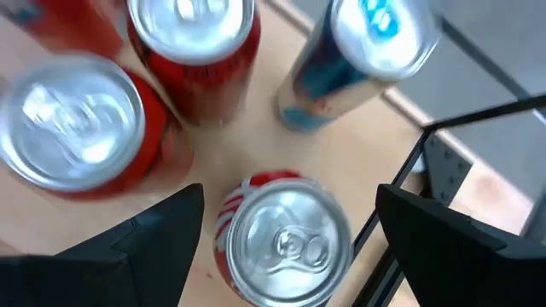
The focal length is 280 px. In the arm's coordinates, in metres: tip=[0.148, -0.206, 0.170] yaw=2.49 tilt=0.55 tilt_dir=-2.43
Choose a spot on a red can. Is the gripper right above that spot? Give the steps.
Red can: pixel (281, 239)
Where the gripper would land: (293, 198)
Error right in the picture ≈ -0.006 m
Error up in the picture ≈ -0.016 m
Picture right, in the arm's axes = (cos(yaw), sin(yaw)) = (cos(2.49), sin(2.49)) = (-0.795, 0.606)
Picture up, in the arm's axes = (-sin(yaw), cos(yaw)) = (-0.606, -0.795)
Move = error right × picture right + error up × picture up = -0.006 × (-0.795, 0.606) + (-0.016) × (-0.606, -0.795) = (0.014, 0.009) m
New position = tip + move = (0.148, -0.206) + (0.014, 0.009) = (0.162, -0.197) m
Length of the move = √(0.014² + 0.009²) = 0.017 m
Lined up (within 0.02 m)? 0.017 < 0.02, so yes
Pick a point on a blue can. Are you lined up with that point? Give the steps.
Blue can: pixel (367, 59)
Where the gripper would land: (293, 198)
Error right in the picture ≈ 0.032 m
Error up in the picture ≈ 0.061 m
Picture right, in the arm's axes = (cos(yaw), sin(yaw)) = (cos(2.49), sin(2.49)) = (-0.795, 0.606)
Picture up, in the arm's axes = (-sin(yaw), cos(yaw)) = (-0.606, -0.795)
Move = error right × picture right + error up × picture up = 0.032 × (-0.795, 0.606) + 0.061 × (-0.606, -0.795) = (-0.062, -0.029) m
New position = tip + move = (0.148, -0.206) + (-0.062, -0.029) = (0.086, -0.235) m
Length of the move = √((-0.062)² + (-0.029)²) = 0.068 m
Lined up (within 0.02 m)? 0.068 ≥ 0.02, so no
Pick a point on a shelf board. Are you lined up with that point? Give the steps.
Shelf board: pixel (255, 146)
Where the gripper would land: (293, 198)
Error right in the picture ≈ -0.008 m
Error up in the picture ≈ 0.047 m
Picture right, in the arm's axes = (cos(yaw), sin(yaw)) = (cos(2.49), sin(2.49)) = (-0.795, 0.606)
Picture up, in the arm's axes = (-sin(yaw), cos(yaw)) = (-0.606, -0.795)
Move = error right × picture right + error up × picture up = -0.008 × (-0.795, 0.606) + 0.047 × (-0.606, -0.795) = (-0.022, -0.042) m
New position = tip + move = (0.148, -0.206) + (-0.022, -0.042) = (0.126, -0.248) m
Length of the move = √((-0.022)² + (-0.042)²) = 0.047 m
Lined up (within 0.02 m)? 0.047 ≥ 0.02, so no
